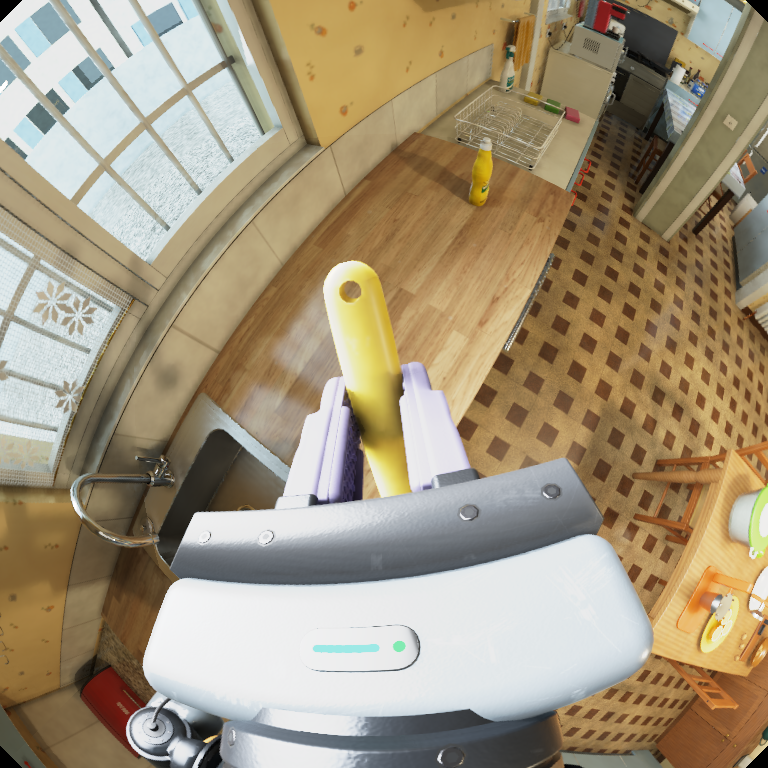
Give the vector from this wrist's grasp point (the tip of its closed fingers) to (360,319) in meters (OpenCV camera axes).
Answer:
(-0.007, -0.031, -0.031)

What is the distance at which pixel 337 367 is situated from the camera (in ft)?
2.397

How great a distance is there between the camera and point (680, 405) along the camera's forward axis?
139.0 cm

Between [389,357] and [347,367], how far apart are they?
18 millimetres

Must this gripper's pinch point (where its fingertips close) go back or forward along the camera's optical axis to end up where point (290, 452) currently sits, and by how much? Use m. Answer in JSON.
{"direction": "forward", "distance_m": 0.544}

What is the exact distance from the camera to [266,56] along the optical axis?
37.7 cm

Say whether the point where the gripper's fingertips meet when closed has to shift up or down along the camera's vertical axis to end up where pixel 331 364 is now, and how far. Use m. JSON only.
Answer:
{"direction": "up", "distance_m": 0.051}

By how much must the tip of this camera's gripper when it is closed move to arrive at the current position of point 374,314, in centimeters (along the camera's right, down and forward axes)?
(-0.2, -3.3, -3.1)

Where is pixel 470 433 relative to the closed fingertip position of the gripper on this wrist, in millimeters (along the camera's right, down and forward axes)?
(435, 242, 1386)

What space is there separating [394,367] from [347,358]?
0.020 metres

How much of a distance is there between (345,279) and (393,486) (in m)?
0.099

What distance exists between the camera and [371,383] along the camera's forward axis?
0.435 feet

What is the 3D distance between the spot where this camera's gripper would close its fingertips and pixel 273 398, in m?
0.637

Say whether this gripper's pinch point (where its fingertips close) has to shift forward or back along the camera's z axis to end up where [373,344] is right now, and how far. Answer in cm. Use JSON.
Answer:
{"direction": "back", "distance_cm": 2.7}

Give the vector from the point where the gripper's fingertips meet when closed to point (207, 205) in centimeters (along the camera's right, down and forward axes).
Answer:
(-38.1, -39.3, 38.7)

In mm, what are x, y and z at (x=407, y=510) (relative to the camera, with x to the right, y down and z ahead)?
(5, 26, 61)

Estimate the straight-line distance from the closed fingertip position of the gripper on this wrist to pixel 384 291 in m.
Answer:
0.652

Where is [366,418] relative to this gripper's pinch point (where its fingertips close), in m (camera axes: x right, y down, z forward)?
(-0.006, 0.010, -0.014)

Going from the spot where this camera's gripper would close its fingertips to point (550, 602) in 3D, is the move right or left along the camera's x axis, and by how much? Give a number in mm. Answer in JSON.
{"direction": "right", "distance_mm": 28}

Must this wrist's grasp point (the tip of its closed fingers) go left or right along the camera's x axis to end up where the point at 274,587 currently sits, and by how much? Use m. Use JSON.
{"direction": "left", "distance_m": 0.019}
